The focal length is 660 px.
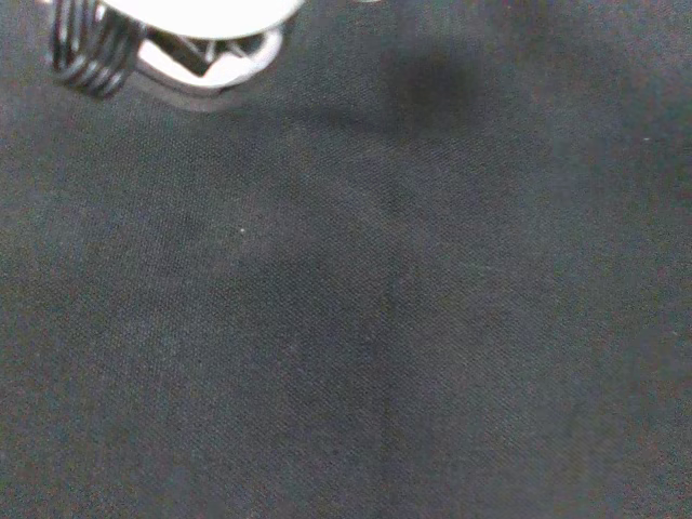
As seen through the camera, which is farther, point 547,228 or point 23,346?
point 547,228

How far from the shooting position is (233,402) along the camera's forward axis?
0.15 metres

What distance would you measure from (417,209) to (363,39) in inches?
2.07

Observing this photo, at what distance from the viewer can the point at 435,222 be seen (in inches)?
6.50

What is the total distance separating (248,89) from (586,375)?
0.11 metres

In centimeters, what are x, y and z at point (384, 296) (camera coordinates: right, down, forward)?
(0.8, 0.9, 15.7)

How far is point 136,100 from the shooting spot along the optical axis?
0.559ft

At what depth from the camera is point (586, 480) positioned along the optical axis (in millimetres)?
147

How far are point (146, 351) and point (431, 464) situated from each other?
2.67 inches

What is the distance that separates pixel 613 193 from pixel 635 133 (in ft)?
0.07

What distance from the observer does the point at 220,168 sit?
0.543 feet

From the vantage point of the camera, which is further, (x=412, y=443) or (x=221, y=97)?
(x=221, y=97)

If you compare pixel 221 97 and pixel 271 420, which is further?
pixel 221 97

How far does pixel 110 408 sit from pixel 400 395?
63 millimetres

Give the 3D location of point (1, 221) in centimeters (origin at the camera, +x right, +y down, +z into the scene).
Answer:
(-8.1, -0.9, 15.6)

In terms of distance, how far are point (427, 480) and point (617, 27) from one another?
0.14m

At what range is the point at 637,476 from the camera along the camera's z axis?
0.487 ft

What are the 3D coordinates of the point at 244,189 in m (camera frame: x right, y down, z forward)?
(-0.026, -0.018, 0.164)

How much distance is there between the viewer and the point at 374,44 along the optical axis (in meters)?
0.18

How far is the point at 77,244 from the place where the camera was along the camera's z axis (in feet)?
0.51

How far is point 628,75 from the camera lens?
7.31 inches
